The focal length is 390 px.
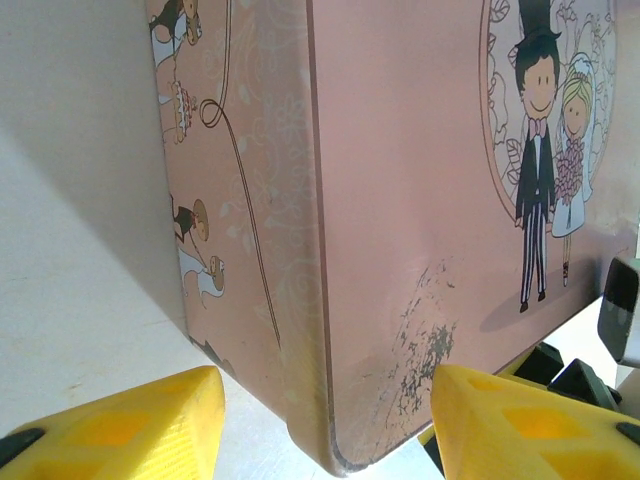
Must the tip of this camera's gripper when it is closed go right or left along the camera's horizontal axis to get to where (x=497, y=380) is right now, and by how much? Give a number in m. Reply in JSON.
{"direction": "right", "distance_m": 0.034}

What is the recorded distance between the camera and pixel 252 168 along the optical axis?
3.50 inches

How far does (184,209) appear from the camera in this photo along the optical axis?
0.128 meters

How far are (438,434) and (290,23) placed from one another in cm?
9.2

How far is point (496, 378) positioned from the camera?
81mm

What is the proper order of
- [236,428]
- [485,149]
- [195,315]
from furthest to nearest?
[236,428]
[195,315]
[485,149]

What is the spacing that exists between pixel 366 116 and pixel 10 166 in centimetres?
10.3

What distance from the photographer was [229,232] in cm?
10.3

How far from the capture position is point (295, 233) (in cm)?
8.0

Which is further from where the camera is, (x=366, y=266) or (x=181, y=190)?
(x=181, y=190)

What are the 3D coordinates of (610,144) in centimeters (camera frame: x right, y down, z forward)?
(13.5, -4.4, 18.2)

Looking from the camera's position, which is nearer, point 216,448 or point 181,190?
point 216,448

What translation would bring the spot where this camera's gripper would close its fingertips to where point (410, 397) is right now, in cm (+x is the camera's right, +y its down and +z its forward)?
(2.1, 0.7, 0.8)

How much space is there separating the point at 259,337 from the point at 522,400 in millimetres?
61

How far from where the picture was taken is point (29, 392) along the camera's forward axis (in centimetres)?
12.0

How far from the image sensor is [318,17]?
71mm

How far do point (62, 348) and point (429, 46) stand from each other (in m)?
0.138

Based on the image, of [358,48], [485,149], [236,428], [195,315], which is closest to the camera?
[358,48]

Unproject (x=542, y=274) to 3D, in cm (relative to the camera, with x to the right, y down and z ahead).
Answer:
(8.5, 1.4, 15.0)

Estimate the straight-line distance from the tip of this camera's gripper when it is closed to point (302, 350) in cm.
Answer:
1.5

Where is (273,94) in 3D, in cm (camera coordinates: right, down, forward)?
(-0.9, -2.8, 7.7)

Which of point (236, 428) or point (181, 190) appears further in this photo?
point (236, 428)

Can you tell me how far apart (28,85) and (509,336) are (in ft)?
0.560

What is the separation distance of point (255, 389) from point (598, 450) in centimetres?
8.1

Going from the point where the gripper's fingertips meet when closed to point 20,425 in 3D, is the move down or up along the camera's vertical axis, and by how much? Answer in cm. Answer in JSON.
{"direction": "down", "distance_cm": 2.3}

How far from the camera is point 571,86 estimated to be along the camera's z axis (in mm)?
143

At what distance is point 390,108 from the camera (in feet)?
0.279
